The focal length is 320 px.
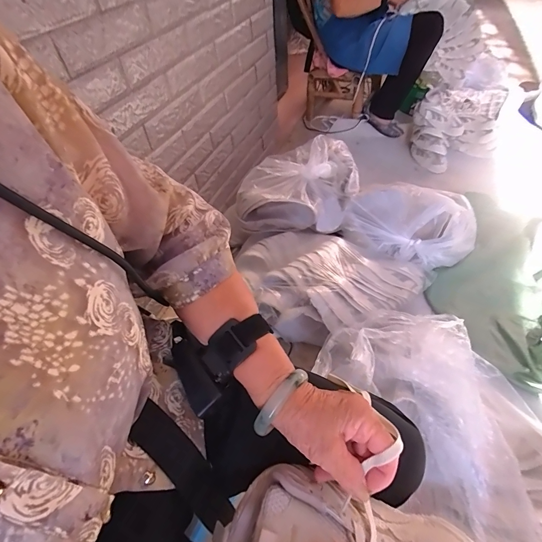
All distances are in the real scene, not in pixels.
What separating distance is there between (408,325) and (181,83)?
790 millimetres

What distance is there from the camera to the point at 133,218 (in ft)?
0.824

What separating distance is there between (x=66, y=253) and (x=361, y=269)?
723 millimetres

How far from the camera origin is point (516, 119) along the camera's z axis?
1.707 metres

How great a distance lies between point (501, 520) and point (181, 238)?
2.213 ft

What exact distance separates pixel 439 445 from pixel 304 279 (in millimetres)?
414

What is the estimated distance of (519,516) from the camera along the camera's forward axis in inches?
20.54

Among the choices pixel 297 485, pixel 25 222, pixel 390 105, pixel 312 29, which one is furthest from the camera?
pixel 390 105

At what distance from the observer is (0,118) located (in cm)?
14.6

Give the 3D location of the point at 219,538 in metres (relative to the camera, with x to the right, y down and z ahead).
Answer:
(-0.046, 0.240, 0.289)

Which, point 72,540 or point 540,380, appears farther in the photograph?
point 540,380

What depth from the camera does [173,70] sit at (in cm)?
75.8

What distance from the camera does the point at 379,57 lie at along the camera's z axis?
1403mm

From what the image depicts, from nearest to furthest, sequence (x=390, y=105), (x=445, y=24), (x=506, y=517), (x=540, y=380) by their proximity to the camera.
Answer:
(x=506, y=517) < (x=540, y=380) < (x=445, y=24) < (x=390, y=105)

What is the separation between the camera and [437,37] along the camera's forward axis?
1326 mm

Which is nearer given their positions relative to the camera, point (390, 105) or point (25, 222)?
point (25, 222)

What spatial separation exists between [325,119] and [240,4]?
808 mm

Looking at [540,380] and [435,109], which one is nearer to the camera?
[540,380]

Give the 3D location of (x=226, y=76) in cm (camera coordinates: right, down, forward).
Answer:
(-13.5, -58.5, 97.1)

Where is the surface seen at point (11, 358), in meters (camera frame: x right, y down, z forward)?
(-0.113, 0.038, 0.140)

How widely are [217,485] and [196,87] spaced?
0.894 m

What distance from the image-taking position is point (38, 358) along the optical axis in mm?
150

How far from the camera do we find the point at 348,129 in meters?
1.595
